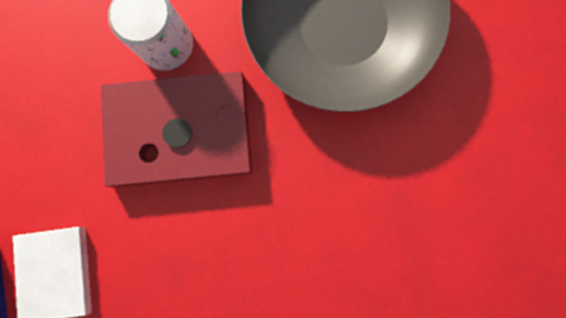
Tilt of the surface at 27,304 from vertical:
90°
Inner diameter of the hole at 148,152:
0.023m
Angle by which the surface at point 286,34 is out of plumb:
69°
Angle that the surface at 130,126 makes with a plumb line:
90°
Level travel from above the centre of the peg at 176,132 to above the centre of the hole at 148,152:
0.039m
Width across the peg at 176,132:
0.033m
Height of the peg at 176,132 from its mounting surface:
0.007m
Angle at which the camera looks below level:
84°
